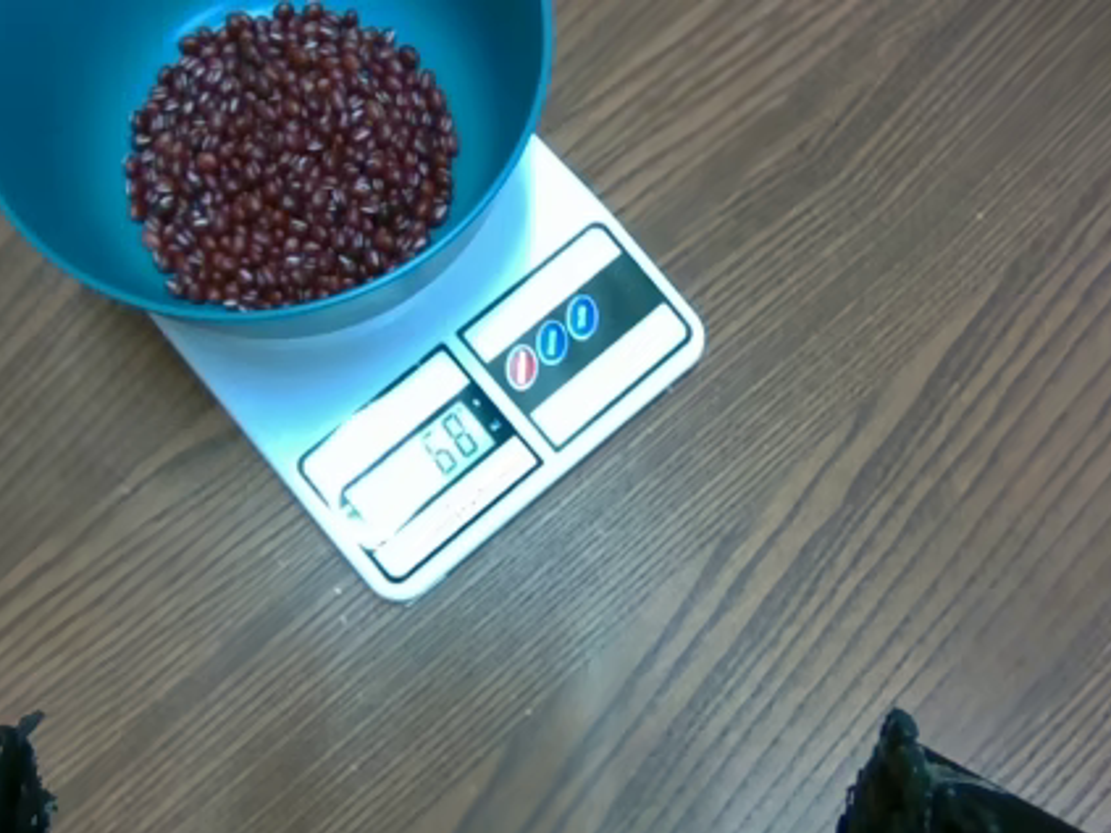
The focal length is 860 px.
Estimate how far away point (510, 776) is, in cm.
29.5
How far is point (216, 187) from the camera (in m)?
0.285
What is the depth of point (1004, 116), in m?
0.340
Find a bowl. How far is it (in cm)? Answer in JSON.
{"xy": [56, 56], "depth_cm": 26.9}
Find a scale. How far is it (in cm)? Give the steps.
Position in the image: (418, 416)
Endpoints: (275, 468), (598, 199)
Span in the image = √((598 - 275)² + (468 - 199)²) = 420 px
Actual span ≈ 15.2 cm
Depth = focal length × actual span / span in the image = 860 × 15.2 / 420 = 31.1 cm
